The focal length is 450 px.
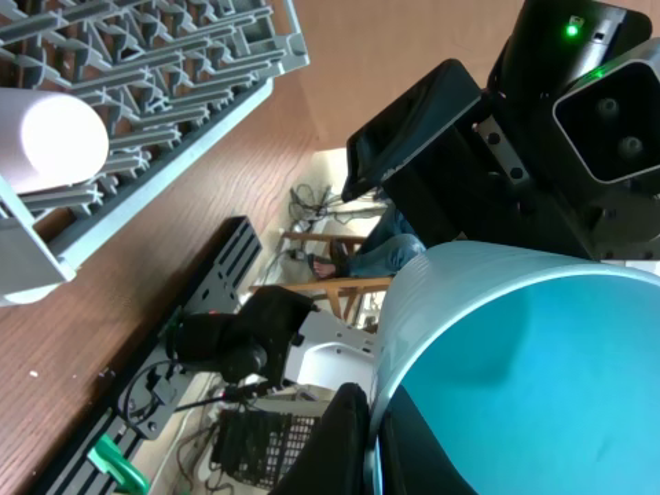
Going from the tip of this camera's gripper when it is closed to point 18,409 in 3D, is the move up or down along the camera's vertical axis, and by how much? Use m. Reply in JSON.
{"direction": "down", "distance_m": 0.093}

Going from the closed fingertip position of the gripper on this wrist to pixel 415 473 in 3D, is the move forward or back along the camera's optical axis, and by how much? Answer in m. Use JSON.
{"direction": "back", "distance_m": 0.035}

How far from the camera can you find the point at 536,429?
0.125 m

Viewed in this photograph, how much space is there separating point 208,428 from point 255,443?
25.4cm

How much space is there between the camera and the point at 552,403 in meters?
0.126

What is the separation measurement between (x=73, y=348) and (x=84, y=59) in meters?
0.256

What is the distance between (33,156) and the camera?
0.285 m

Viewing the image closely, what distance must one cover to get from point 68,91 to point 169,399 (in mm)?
308

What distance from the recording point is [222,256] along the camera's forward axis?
58.0cm

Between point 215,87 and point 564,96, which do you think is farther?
point 215,87

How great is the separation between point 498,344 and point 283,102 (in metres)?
0.727

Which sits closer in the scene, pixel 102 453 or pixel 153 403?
pixel 102 453

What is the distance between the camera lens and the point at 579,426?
4.63 inches

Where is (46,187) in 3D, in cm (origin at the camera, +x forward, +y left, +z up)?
(30.5, 18.4, 3.9)

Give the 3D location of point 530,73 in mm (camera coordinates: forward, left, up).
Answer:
(203, -95, 82)

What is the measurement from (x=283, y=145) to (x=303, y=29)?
0.669ft

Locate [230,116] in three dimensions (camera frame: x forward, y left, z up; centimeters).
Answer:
(58.9, 12.7, 17.0)

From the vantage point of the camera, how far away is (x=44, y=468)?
38.4 centimetres

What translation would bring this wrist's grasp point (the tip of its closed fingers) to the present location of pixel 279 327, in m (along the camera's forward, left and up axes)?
(0.338, 0.054, -0.043)

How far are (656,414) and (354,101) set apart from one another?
0.799 metres

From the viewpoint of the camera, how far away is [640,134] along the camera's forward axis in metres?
0.161

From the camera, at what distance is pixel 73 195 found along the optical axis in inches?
13.00

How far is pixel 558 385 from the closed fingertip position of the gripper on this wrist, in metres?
0.069

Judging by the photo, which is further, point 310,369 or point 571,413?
point 310,369

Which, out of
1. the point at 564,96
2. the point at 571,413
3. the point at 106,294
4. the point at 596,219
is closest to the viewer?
the point at 571,413

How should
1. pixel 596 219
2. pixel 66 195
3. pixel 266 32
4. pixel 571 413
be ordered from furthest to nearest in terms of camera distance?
1. pixel 266 32
2. pixel 66 195
3. pixel 596 219
4. pixel 571 413

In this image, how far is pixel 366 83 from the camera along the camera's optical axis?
81.0cm
